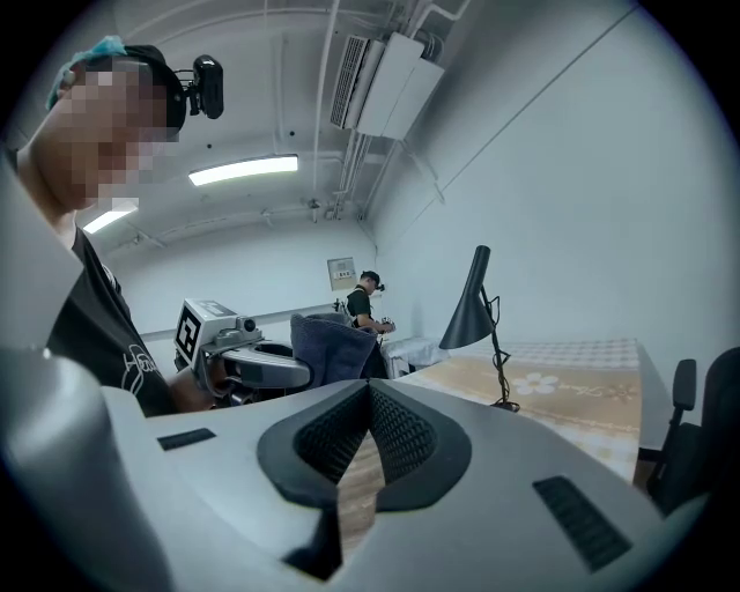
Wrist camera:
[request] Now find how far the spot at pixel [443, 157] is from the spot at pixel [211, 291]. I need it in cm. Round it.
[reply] approximately 364 centimetres
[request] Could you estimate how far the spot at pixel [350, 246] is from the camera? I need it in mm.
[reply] approximately 3057 millimetres
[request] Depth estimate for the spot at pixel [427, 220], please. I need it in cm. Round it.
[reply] approximately 174 centimetres
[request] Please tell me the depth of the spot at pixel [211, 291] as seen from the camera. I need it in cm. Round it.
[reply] approximately 227 centimetres
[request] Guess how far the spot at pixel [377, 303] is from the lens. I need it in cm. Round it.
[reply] approximately 304 centimetres
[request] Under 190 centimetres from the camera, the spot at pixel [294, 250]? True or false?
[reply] false
